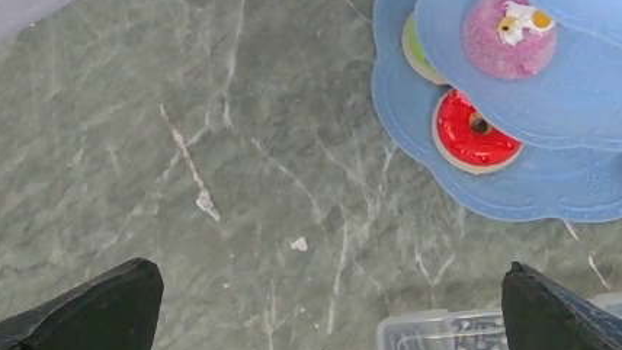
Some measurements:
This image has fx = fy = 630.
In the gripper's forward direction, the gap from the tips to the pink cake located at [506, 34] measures 211 mm.
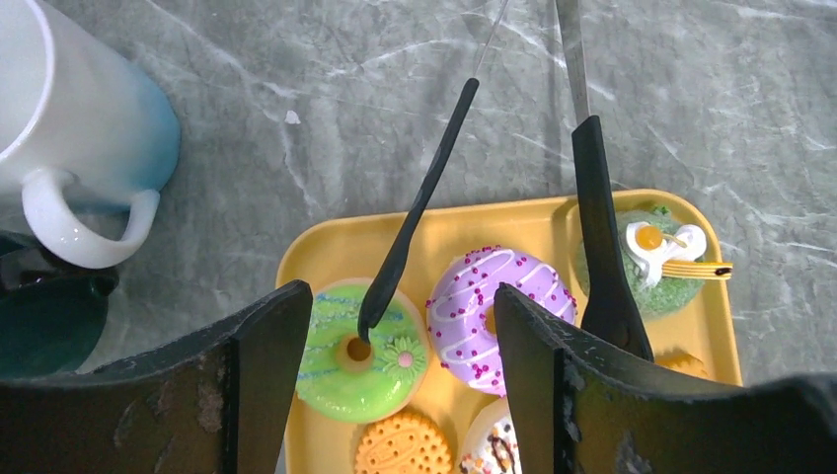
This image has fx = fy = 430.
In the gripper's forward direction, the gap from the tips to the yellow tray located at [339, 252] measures 58 mm.
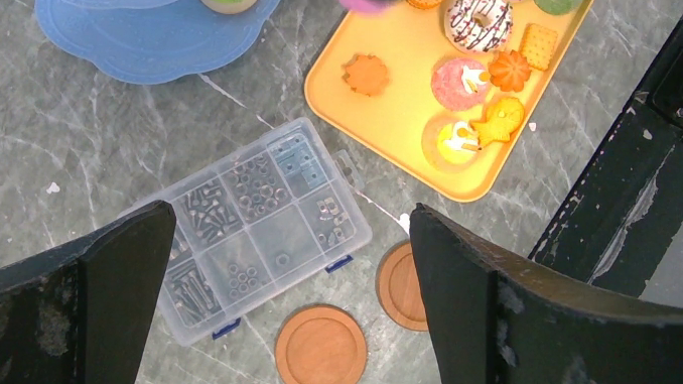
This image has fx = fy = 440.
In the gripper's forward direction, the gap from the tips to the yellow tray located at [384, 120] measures 241 mm.
